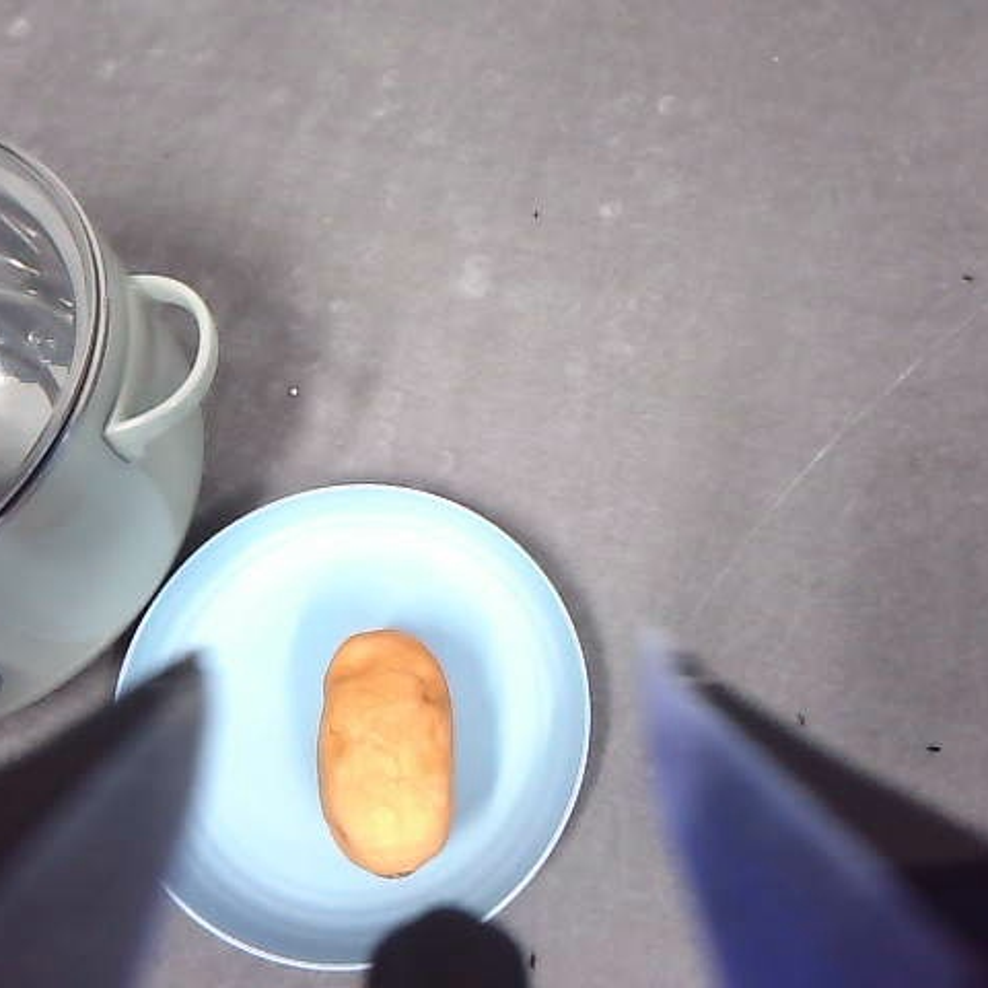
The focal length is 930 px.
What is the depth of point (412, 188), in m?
0.53
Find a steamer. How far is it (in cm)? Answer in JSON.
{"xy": [68, 558], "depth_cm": 34.3}
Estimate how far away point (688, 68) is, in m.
0.55
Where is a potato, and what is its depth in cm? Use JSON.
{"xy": [390, 748], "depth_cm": 34.5}
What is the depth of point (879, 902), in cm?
7.8
